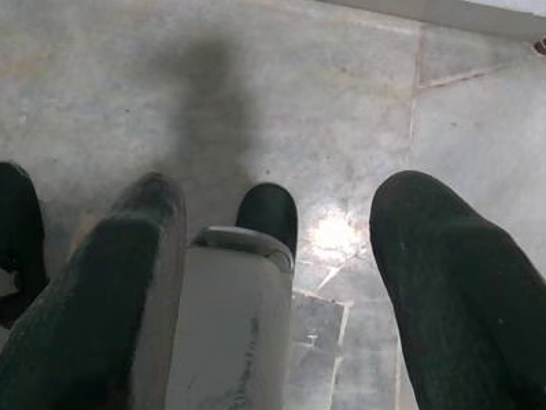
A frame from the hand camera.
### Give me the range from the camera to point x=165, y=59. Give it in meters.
0.639 m

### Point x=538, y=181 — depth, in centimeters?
65.2 cm

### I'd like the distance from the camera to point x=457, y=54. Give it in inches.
25.3 in

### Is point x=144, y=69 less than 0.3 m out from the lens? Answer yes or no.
No

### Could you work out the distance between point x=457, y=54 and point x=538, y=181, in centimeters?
17.2 cm

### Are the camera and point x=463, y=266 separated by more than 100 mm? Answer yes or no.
No

